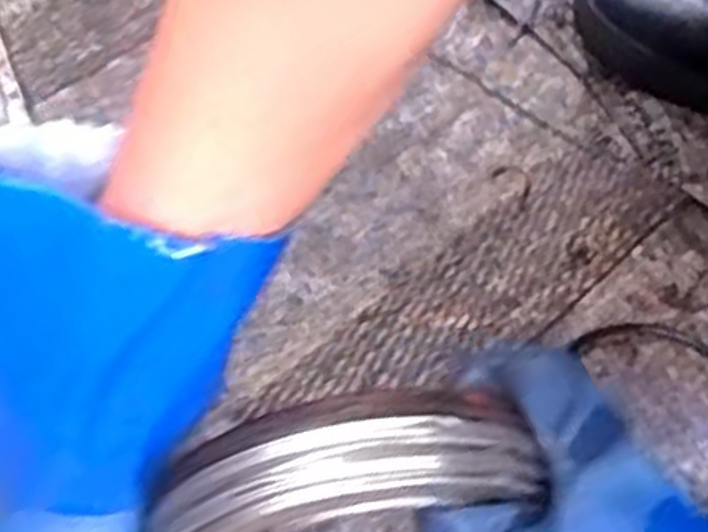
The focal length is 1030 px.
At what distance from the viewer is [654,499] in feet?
1.111

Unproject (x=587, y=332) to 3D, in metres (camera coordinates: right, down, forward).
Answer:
(0.122, 0.034, 0.530)

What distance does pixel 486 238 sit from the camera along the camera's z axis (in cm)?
55.8

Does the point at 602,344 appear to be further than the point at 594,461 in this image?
Yes

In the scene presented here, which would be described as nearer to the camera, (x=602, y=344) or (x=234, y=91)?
(x=234, y=91)

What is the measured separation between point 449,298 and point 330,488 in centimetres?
22.8

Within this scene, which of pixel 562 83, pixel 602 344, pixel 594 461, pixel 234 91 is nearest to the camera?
pixel 234 91

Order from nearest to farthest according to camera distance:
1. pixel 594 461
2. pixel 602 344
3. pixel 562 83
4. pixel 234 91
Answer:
pixel 234 91, pixel 594 461, pixel 602 344, pixel 562 83

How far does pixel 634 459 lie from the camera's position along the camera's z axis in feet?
1.124

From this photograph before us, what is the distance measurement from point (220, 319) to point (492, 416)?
99 mm

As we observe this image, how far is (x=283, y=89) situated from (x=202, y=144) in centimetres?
3.1

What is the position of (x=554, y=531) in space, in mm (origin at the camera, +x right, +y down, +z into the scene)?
(66, 86, 332)

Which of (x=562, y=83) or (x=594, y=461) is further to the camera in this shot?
(x=562, y=83)

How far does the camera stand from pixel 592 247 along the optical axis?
558mm

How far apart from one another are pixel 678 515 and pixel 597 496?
2.9cm

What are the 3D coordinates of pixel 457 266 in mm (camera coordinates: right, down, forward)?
(56, 0, 549)

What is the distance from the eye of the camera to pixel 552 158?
593mm

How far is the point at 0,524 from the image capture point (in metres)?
0.351

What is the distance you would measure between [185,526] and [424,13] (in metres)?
0.181

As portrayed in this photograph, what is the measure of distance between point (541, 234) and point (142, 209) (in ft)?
0.984

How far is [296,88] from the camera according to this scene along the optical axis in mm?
282

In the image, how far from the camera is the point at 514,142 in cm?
59.9

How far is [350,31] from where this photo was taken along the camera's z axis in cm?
27.7
